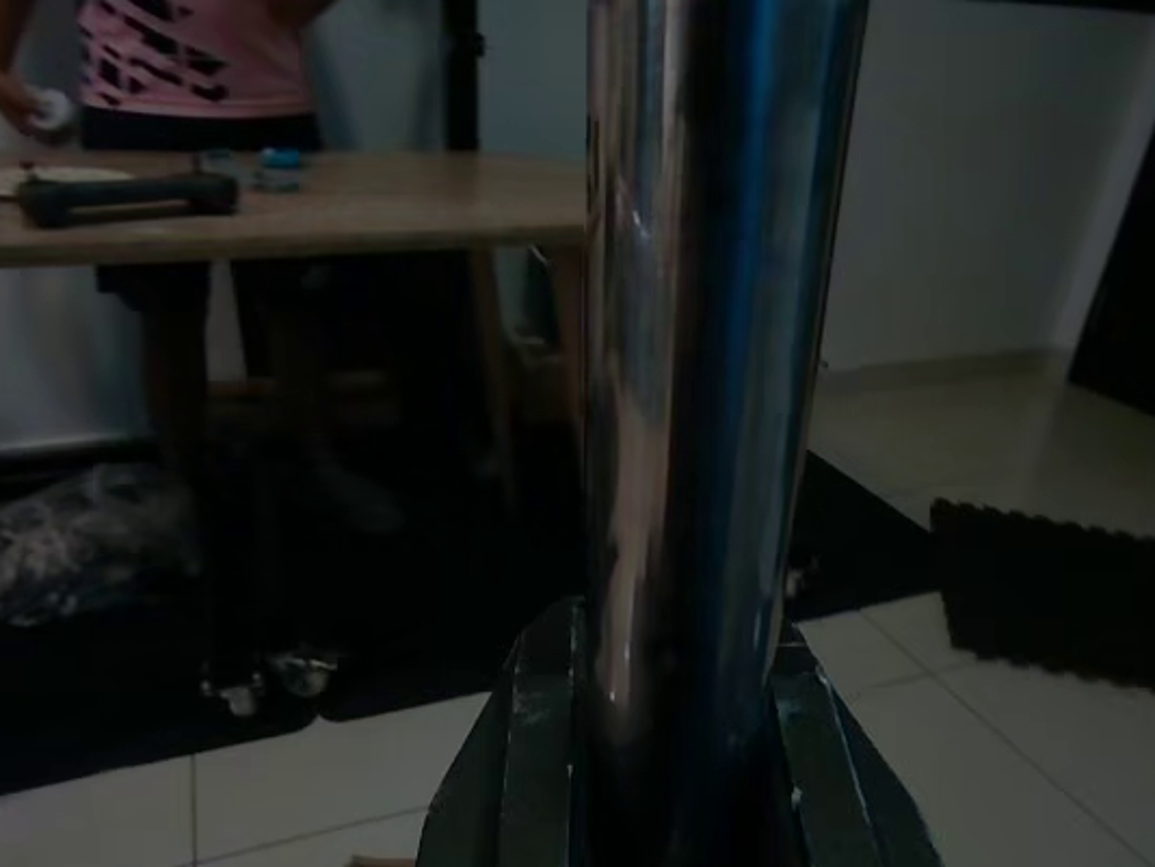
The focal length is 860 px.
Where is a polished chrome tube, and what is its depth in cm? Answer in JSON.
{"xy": [706, 444], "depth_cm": 6.4}
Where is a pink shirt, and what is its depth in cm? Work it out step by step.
Location: (197, 59)
Edge pixels: (85, 59), (303, 59)
Size in pixels = 303 - 85 = 218 px
Real size ~ 28.4 cm
Depth = focal length * real size / size in pixels = 860 * 28.4 / 218 = 112.0 cm
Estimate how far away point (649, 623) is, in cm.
7.0
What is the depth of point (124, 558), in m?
1.313
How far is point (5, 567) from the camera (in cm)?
124.3
